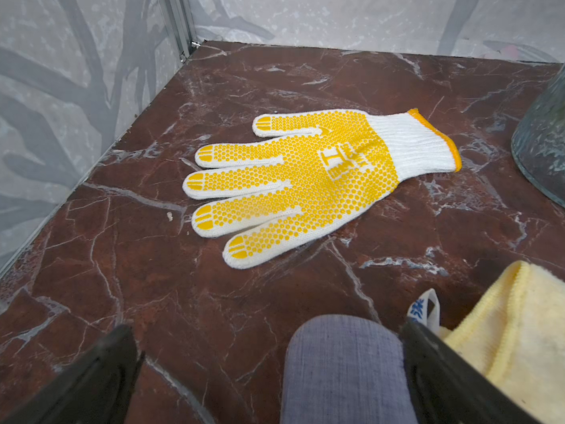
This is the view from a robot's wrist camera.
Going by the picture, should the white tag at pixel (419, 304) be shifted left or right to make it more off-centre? right
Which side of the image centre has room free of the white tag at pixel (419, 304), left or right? left
